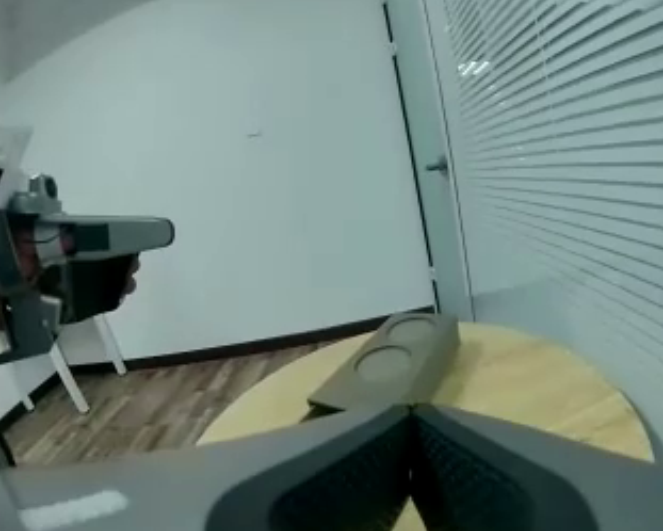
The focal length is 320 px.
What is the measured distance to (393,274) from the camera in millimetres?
2008

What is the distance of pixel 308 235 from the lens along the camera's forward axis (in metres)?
2.003

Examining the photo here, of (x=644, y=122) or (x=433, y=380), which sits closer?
(x=644, y=122)

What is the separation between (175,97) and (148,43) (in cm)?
44.5

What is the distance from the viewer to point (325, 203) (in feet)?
6.346

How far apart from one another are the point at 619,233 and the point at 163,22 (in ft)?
8.379

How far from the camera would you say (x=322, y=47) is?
1673 mm

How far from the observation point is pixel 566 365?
37.2 cm

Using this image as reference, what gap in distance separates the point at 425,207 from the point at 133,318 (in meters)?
2.206

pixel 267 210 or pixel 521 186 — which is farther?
pixel 267 210

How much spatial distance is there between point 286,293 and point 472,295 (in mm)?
1352

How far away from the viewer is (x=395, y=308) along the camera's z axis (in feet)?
6.798

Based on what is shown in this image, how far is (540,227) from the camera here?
1.596 feet

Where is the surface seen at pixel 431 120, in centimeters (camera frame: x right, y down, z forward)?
(36.9, -56.5, 113.0)

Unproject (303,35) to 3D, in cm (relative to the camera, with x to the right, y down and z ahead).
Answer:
(-21.9, -133.0, 166.7)

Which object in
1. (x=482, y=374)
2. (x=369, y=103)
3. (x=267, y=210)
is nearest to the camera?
(x=482, y=374)

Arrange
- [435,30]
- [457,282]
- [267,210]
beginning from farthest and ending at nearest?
[267,210]
[457,282]
[435,30]

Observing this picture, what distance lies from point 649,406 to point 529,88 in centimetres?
51.4

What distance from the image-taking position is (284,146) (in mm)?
1870

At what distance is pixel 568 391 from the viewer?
0.327m

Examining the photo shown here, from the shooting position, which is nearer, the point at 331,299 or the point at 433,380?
the point at 433,380

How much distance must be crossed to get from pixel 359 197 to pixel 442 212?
0.709 meters

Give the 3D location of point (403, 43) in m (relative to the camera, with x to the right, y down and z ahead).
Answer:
(0.295, -1.041, 1.294)
